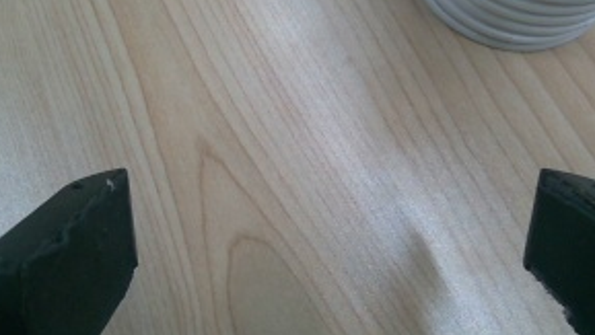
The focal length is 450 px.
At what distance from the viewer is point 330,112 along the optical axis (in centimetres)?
14.3

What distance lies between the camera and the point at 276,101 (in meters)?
0.143

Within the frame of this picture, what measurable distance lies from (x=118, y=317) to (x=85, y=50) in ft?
0.283

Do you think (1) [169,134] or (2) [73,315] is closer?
(2) [73,315]

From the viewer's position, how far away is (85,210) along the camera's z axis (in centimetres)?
7.4

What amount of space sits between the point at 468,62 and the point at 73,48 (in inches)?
5.19

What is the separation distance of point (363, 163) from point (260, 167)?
0.032 meters

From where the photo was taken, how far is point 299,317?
0.410 ft

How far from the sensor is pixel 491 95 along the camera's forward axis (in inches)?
5.79

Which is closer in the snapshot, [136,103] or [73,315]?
[73,315]

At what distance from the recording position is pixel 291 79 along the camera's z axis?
5.74 inches

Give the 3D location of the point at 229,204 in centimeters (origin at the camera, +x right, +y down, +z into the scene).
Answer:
(-2.0, 1.1, 13.3)

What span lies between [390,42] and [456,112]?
32 mm

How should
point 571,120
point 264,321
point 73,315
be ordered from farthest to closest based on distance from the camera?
point 571,120 → point 264,321 → point 73,315

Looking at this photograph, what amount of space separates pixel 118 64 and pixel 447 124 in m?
0.108

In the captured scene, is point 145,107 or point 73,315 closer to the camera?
point 73,315

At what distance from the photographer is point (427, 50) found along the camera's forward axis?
0.495 ft

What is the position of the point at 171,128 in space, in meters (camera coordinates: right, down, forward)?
(-0.039, -0.012, 0.139)

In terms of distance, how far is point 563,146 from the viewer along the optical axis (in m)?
0.143

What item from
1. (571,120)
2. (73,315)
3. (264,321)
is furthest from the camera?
(571,120)

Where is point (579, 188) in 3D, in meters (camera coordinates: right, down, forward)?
(0.051, 0.004, 0.082)

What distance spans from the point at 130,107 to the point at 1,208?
48 millimetres

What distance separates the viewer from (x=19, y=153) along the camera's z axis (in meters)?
0.135
